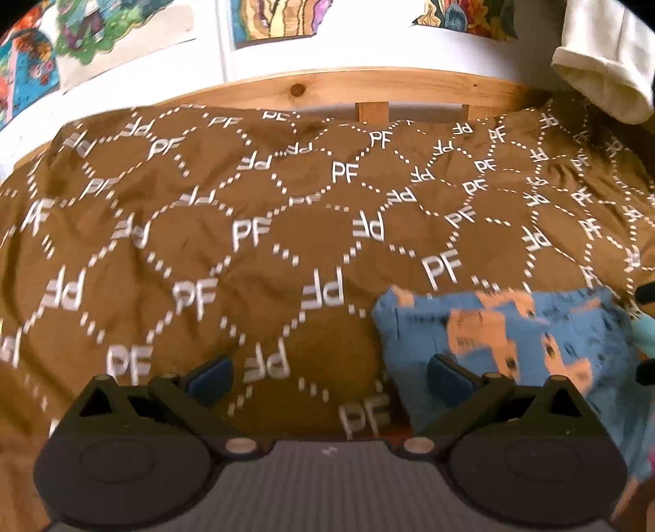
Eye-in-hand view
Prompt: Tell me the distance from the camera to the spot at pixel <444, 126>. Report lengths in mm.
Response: 398 mm

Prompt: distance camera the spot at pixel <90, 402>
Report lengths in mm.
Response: 68 mm

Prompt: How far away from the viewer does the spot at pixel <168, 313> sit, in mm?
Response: 183 mm

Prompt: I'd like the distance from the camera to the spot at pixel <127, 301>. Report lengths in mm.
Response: 169 mm

